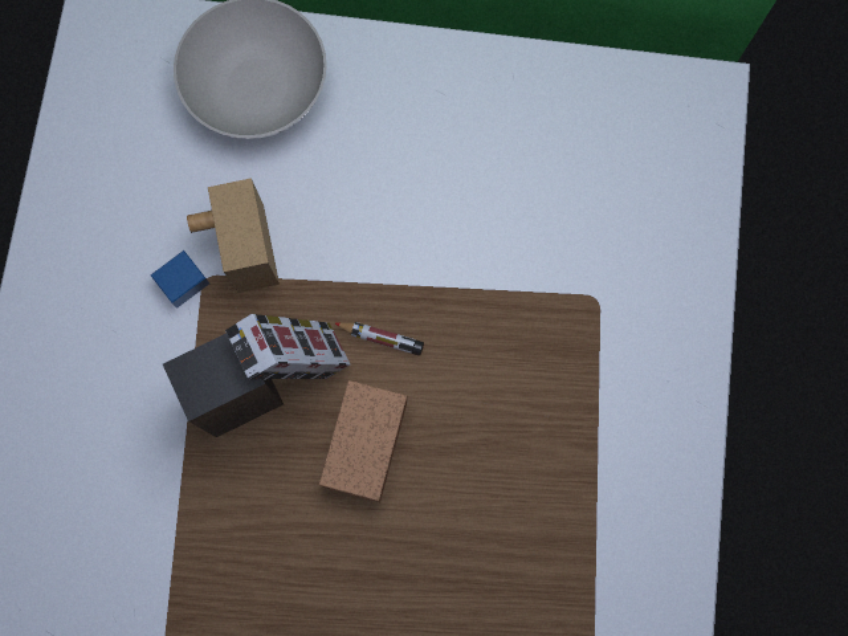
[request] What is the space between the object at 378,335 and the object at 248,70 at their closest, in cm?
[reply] 20.1 cm
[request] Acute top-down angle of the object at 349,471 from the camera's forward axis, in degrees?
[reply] 15 degrees
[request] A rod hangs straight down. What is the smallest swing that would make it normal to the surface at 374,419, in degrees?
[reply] 0 degrees
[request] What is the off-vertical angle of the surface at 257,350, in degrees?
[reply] 69 degrees
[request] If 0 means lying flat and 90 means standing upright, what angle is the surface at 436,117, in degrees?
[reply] 0 degrees
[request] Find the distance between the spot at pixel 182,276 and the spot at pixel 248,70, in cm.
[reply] 24.1 cm
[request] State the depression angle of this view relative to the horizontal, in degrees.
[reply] 77 degrees
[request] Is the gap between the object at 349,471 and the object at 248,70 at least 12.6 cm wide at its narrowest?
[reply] Yes
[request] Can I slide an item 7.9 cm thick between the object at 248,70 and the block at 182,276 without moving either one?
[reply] Yes
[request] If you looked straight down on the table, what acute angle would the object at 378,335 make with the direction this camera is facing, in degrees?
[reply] 73 degrees
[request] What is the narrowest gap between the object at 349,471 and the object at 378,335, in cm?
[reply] 4.6 cm
